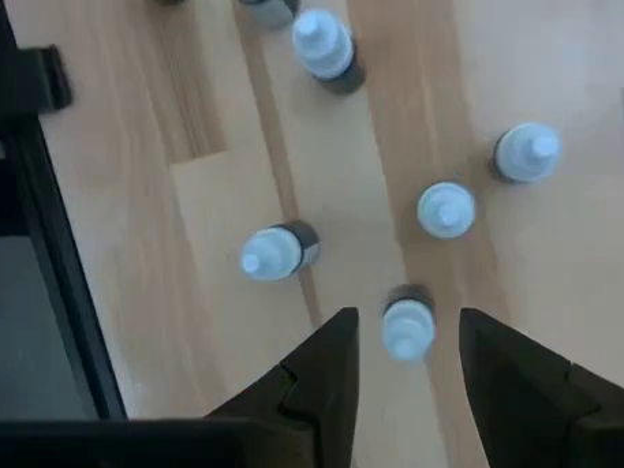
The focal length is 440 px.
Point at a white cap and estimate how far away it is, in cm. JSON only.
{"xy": [445, 203], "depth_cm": 12.9}
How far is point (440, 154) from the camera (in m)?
0.169
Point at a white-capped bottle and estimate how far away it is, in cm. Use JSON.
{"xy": [527, 149], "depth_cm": 12.2}
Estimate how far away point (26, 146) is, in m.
0.192
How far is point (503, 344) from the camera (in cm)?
8.3
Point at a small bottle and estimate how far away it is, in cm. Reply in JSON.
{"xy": [325, 47], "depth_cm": 13.0}
